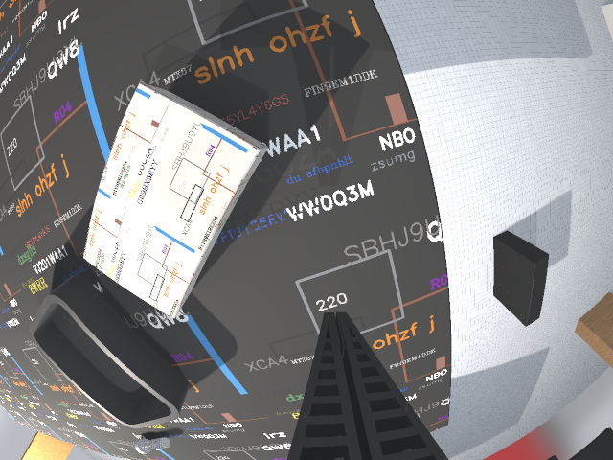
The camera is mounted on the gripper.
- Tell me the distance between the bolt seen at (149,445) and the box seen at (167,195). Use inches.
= 14
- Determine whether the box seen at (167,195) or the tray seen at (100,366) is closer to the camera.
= box
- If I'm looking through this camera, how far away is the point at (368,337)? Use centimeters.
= 20
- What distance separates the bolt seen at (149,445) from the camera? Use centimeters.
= 25
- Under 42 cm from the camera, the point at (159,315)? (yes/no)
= yes
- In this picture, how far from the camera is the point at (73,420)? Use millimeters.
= 275
